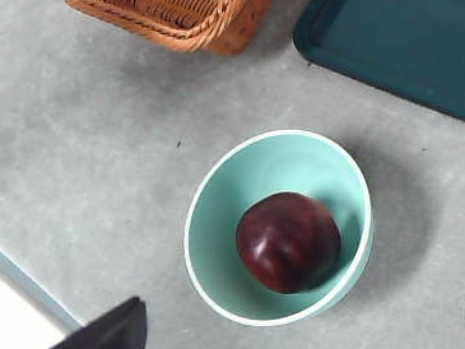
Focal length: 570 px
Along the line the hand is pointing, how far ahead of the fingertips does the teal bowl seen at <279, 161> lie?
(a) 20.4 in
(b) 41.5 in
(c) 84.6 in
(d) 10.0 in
(d)
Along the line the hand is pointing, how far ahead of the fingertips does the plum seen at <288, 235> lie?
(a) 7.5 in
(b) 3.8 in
(a)
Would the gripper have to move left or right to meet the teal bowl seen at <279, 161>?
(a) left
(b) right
(a)
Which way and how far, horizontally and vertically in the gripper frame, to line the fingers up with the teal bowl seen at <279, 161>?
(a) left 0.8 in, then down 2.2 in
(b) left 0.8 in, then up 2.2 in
(a)
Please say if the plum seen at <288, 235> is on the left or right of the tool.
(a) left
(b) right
(a)
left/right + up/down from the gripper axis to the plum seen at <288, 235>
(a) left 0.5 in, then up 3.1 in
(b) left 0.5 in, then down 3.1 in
(b)
